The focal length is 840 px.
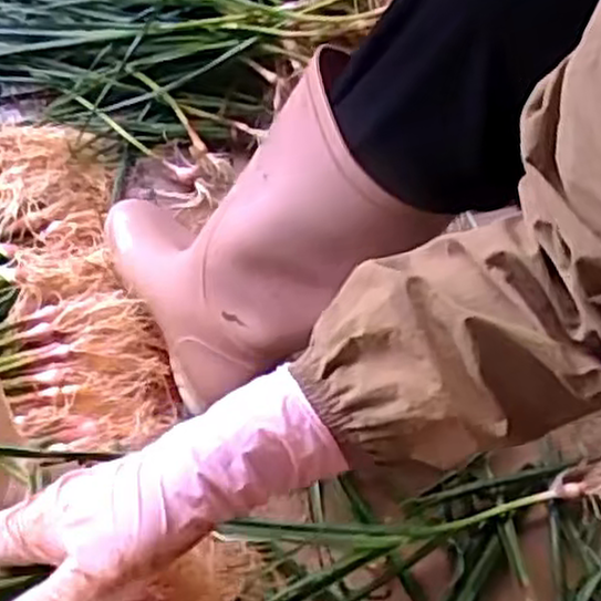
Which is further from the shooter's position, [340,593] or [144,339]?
[144,339]

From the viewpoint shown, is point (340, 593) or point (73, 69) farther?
point (73, 69)

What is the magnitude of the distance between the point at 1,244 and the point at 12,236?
0.026m

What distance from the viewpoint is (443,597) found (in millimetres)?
702

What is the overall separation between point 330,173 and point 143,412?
31.4cm

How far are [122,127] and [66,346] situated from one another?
270 millimetres

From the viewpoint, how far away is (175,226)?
80.5 centimetres

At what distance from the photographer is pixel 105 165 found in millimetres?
852

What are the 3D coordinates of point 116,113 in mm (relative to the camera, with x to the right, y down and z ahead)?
(-196, -200, 868)

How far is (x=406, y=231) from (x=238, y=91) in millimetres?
440

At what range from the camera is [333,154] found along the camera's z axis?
51.4cm

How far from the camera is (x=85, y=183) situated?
828 mm

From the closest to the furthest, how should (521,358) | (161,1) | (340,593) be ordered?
(521,358)
(340,593)
(161,1)

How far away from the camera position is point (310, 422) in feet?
1.342

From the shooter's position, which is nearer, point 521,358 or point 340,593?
point 521,358

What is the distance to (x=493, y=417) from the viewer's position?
0.406 metres

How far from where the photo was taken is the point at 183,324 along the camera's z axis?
694 mm

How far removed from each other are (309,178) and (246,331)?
0.525 ft

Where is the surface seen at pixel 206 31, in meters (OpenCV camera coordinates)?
(-0.098, -0.281, 0.847)

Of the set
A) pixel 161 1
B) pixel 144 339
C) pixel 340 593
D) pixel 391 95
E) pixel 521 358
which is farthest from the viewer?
pixel 161 1

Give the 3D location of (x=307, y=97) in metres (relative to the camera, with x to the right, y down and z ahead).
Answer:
(0.004, -0.127, 0.515)

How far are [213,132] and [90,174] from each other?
0.459 ft

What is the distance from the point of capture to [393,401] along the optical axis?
0.400 metres
